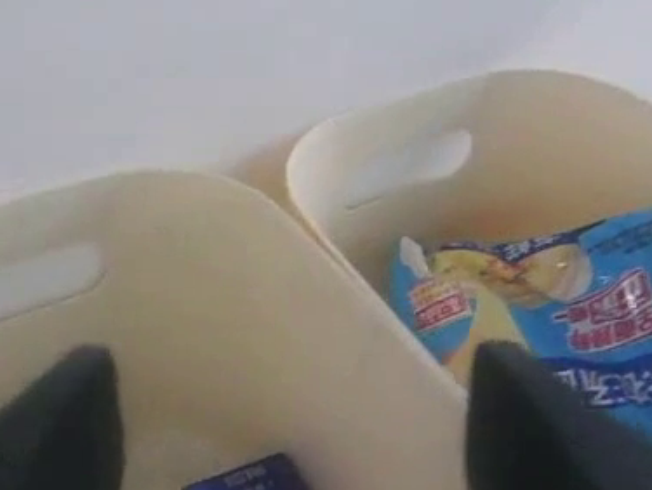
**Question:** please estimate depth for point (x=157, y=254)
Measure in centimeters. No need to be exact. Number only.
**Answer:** 33

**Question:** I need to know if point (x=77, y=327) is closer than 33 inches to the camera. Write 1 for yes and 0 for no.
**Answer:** 1

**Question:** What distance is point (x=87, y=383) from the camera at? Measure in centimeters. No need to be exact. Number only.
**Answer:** 11

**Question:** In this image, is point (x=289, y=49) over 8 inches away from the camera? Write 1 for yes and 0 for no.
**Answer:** 1

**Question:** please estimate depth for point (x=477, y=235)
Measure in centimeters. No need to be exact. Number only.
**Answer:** 44

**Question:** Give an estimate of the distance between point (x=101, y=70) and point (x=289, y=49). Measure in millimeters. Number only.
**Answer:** 73

